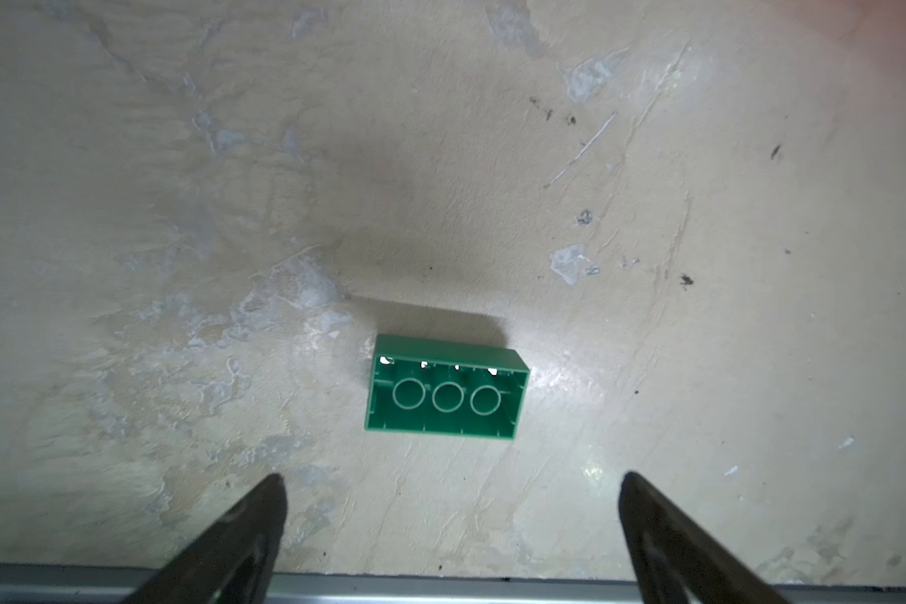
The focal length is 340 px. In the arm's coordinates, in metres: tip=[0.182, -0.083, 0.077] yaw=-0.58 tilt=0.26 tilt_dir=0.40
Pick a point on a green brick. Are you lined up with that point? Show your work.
Green brick: at (442, 387)
Going straight down, the gripper lands at: (432, 398)
Offset right in the picture ≈ 0.005 m
Offset up in the picture ≈ 0.001 m
Picture right, in the arm's axes = (cos(yaw), sin(yaw)) = (cos(-0.58), sin(-0.58)) = (0.836, -0.548)
Picture up, in the arm's axes = (-sin(yaw), cos(yaw)) = (0.548, 0.836)
Move = offset right × picture right + offset up × picture up = 0.005 × (0.836, -0.548) + 0.001 × (0.548, 0.836) = (0.005, -0.002) m
Target = tip + move = (0.182, -0.083) + (0.005, -0.002) = (0.187, -0.085) m
Length of the move = √(0.005² + (-0.002)²) = 0.005 m
Lined up (within 0.02 m)? 0.005 < 0.02, so yes
